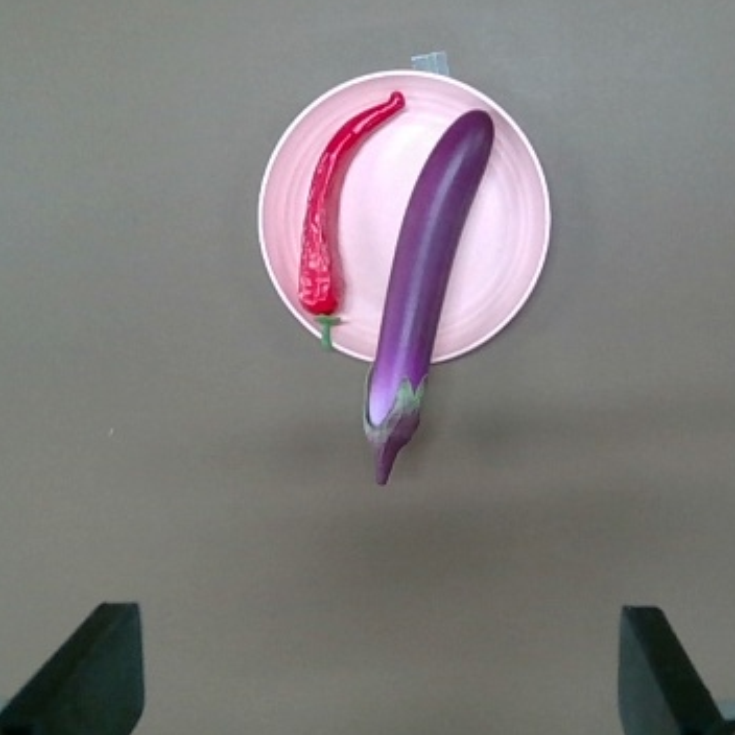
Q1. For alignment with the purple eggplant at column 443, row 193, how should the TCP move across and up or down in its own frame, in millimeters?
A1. 16 mm right / 111 mm up

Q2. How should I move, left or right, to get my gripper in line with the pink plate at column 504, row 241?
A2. right

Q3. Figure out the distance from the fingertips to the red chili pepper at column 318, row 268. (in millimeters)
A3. 400 mm

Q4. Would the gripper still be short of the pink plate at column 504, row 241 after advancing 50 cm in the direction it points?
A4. nope

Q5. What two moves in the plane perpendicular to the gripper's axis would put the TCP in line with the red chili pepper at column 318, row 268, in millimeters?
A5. 69 mm left / 62 mm up

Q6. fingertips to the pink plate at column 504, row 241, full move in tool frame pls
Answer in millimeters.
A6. 57 mm right / 80 mm up / 399 mm forward

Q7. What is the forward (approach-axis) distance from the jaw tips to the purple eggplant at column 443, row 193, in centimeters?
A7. 36.9 cm

